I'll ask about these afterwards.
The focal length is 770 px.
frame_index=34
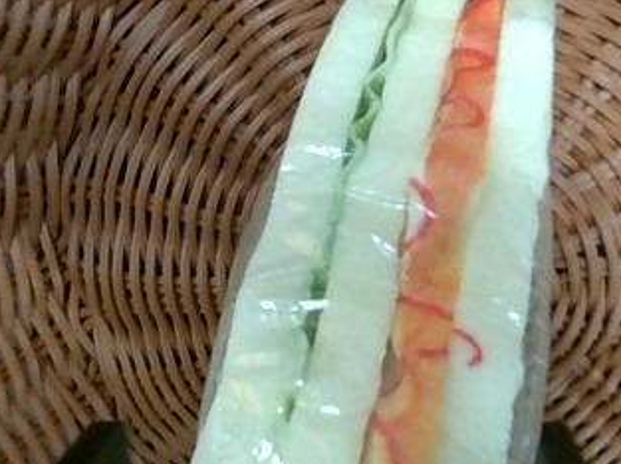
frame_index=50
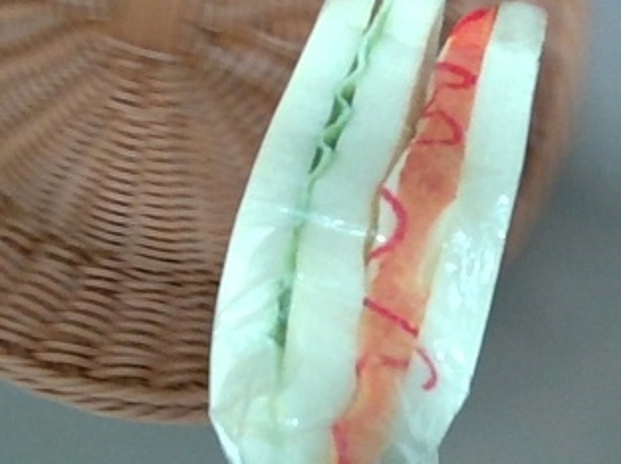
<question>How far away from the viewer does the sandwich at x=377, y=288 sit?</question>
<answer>5.4 inches.</answer>
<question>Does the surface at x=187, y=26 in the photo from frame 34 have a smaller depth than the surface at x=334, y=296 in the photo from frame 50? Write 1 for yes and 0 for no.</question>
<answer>0</answer>
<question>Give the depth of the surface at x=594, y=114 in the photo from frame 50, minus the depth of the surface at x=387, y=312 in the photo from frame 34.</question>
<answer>5.7 inches.</answer>
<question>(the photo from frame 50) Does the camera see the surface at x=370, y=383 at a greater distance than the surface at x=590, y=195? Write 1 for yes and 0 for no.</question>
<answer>0</answer>
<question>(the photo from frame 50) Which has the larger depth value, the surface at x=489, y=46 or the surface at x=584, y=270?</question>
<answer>The surface at x=584, y=270.</answer>
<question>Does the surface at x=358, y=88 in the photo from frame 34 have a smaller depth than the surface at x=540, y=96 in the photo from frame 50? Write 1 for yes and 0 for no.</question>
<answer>1</answer>
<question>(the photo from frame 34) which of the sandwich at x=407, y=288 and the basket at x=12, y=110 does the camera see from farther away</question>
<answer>The basket.</answer>
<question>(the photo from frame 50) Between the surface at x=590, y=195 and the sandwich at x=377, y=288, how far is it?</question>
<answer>6.9 inches.</answer>
